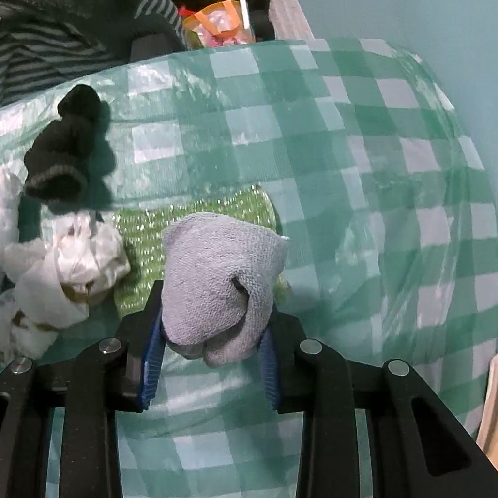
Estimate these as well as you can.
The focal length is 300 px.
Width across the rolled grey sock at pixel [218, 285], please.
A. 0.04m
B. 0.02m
A
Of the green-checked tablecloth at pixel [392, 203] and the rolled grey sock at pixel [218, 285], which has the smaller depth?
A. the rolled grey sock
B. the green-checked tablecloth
A
